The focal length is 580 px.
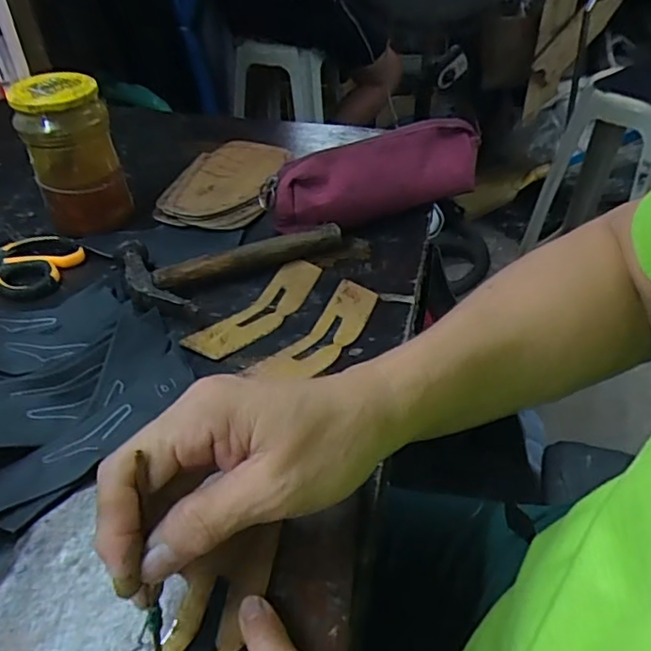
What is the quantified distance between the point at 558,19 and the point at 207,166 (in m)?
1.44

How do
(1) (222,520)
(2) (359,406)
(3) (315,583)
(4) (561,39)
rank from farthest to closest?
(4) (561,39) > (3) (315,583) > (2) (359,406) > (1) (222,520)

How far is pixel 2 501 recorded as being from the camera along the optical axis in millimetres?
317

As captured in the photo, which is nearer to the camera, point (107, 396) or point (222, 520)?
point (222, 520)

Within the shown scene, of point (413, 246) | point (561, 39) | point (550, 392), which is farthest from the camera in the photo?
point (561, 39)

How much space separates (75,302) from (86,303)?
0.02 meters

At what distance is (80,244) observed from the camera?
527 millimetres

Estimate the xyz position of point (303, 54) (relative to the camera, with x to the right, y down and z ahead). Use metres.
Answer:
(-0.064, -0.790, 1.682)

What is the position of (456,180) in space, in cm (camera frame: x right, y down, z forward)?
(13.1, -14.5, 57.7)

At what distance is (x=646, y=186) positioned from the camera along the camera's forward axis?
1273 mm

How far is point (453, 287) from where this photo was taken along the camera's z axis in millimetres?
1630

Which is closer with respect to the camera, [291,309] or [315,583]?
[315,583]

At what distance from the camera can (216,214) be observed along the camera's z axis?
55.8 cm

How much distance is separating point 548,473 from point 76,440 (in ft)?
1.61

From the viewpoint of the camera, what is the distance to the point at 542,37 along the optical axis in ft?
5.53

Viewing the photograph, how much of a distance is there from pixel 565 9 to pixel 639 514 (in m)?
1.78

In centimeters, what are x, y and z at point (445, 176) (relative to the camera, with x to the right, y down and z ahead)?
(11.9, -14.8, 57.2)

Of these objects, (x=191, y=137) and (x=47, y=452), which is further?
(x=191, y=137)

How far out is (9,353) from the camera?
374 millimetres

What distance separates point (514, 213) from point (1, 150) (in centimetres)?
153.3

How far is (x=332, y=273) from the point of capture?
1.641ft

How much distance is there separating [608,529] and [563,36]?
177.9 cm

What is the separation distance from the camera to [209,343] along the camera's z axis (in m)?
0.43
